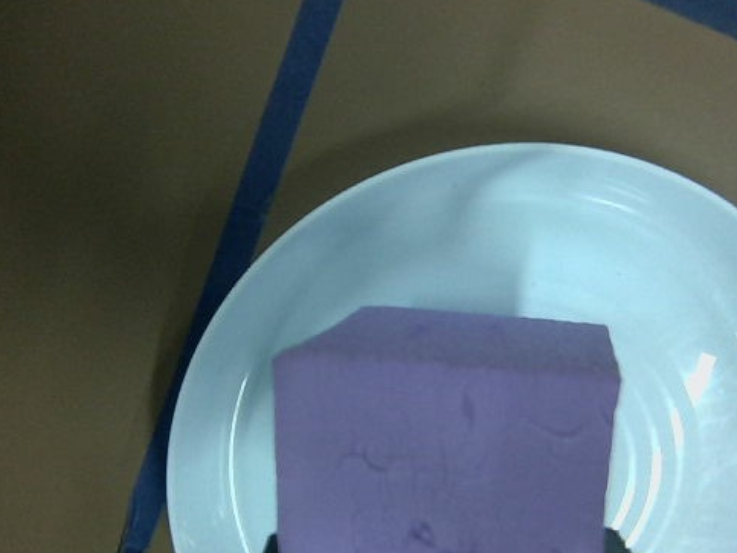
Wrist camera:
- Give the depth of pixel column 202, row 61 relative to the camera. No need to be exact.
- ~0.21 meters.
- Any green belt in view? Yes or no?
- No.
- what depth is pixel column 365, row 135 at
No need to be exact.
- ~0.21 meters.
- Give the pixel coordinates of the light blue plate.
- column 705, row 327
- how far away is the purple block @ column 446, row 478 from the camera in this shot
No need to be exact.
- ~0.13 meters.
